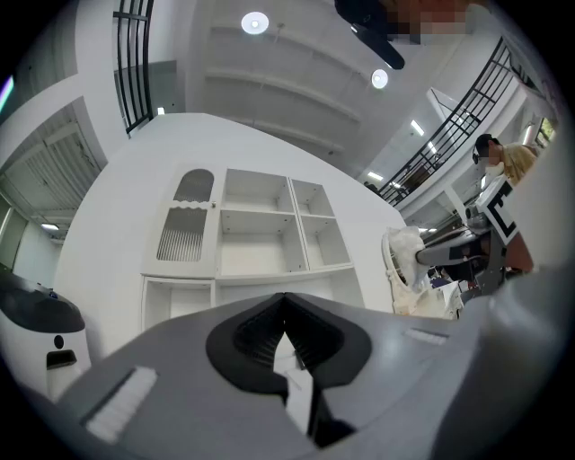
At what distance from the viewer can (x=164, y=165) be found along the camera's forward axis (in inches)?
34.03

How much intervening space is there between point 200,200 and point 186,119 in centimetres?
186.4

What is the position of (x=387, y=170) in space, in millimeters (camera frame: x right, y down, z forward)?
(4930, -2796, 5307)

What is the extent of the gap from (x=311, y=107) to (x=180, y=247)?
216.89 inches

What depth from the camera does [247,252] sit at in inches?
31.21

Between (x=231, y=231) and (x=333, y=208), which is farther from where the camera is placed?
(x=333, y=208)

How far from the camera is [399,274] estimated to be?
113.4 centimetres

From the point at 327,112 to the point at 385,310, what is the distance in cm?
572.8

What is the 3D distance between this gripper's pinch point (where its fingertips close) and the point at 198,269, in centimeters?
46.5

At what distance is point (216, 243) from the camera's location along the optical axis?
0.523 meters

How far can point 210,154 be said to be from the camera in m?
1.092

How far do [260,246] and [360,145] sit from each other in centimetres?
638.9

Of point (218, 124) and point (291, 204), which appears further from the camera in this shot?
point (218, 124)

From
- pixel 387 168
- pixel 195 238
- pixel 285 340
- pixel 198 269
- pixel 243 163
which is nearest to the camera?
pixel 198 269

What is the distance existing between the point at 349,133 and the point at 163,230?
6333 millimetres

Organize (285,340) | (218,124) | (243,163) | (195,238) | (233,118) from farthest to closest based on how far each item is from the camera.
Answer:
(233,118)
(218,124)
(243,163)
(285,340)
(195,238)

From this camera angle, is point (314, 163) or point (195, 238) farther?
point (314, 163)

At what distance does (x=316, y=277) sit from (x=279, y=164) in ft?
3.762

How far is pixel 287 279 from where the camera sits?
2.203 feet

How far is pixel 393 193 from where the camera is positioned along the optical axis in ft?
12.833

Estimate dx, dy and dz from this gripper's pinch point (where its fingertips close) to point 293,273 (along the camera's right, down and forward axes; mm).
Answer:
(28, 141, 454)

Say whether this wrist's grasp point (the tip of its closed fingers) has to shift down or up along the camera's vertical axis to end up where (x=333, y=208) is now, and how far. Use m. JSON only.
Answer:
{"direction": "up", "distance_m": 0.185}

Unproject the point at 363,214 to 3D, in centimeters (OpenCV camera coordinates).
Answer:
(90.5, -16.3, 143.4)

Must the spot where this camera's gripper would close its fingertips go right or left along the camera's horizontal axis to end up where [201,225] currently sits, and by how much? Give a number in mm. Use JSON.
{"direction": "left", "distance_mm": 357}

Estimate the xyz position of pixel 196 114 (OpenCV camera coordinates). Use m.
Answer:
(-1.364, -1.757, 1.492)

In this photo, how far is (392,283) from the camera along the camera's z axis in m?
1.037

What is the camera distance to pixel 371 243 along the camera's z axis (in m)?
1.221
